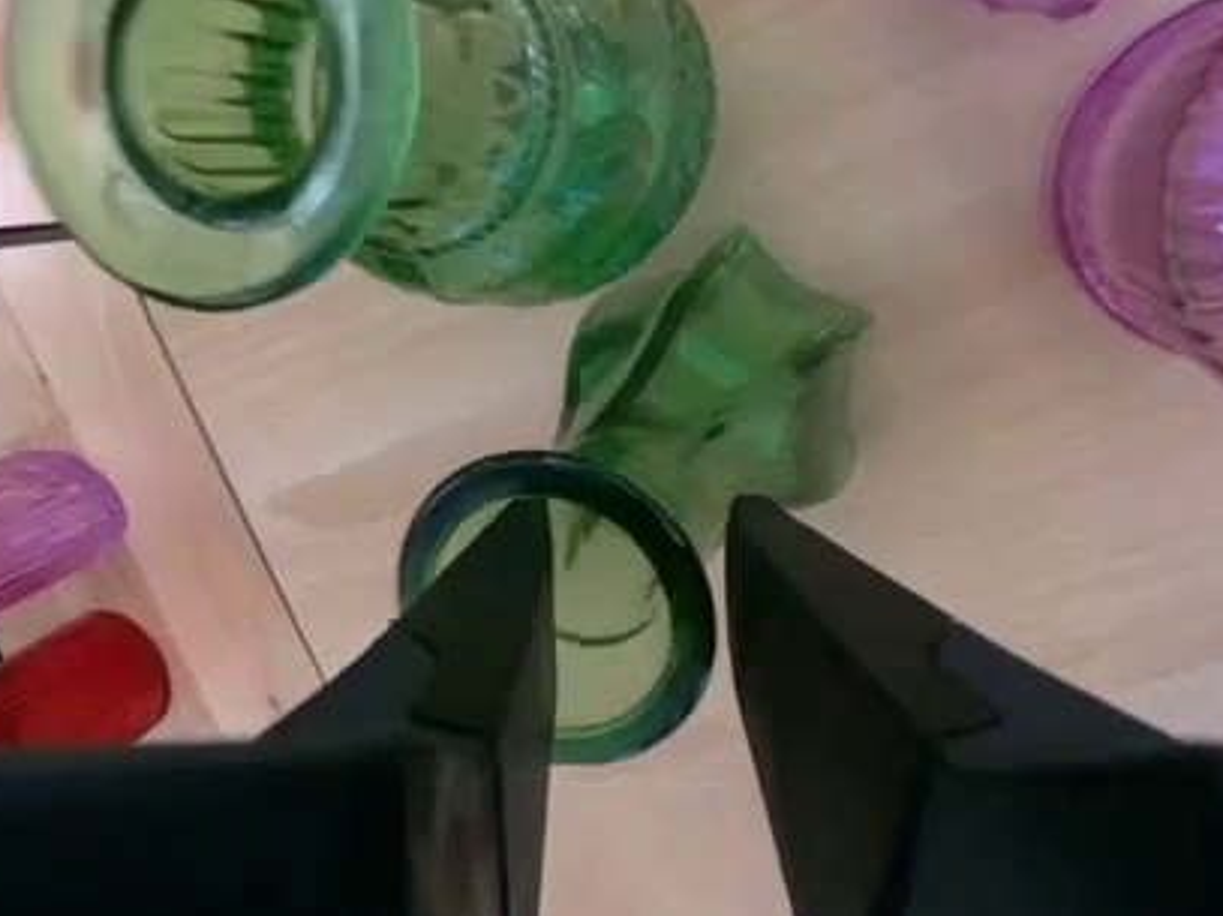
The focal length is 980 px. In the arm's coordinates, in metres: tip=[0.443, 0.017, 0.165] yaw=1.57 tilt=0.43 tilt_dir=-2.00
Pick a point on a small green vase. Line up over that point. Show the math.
Small green vase: at (605, 659)
Where the gripper would land: (620, 552)
Offset right in the image: about -0.001 m
Offset up in the image: about -0.012 m
Image right, in the arm's axes = (cos(yaw), sin(yaw)) = (cos(1.57), sin(1.57)) = (0.001, 1.000)
Image up, in the arm's axes = (-sin(yaw), cos(yaw)) = (-1.000, 0.001)
Move = offset right * image right + offset up * image up = -0.001 * (0.001, 1.000) + (-0.012) * (-1.000, 0.001) = (0.012, -0.001) m
New position = tip + move = (0.443, 0.017) + (0.012, -0.001) = (0.455, 0.016) m
Distance to move = sqrt(0.012^2 + (-0.001)^2) = 0.012 m
Lined up before the move (within 0.02 m)? 0.012 < 0.02, so yes
